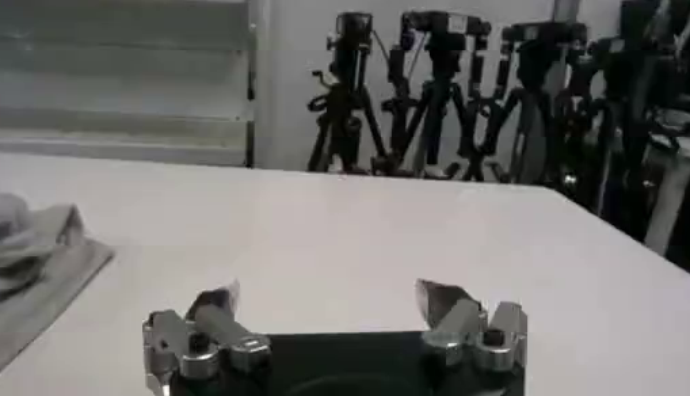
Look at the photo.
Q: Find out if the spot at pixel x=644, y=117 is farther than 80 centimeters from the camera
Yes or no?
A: yes
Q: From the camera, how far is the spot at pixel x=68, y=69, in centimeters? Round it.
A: 128 centimeters
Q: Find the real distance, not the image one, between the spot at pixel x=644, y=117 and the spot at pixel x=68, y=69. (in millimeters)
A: 1642 millimeters
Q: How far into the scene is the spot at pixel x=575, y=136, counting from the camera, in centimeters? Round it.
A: 131 centimeters
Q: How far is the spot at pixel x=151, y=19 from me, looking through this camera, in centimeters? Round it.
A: 127 centimeters
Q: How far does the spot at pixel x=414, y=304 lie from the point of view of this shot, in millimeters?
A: 362 millimeters
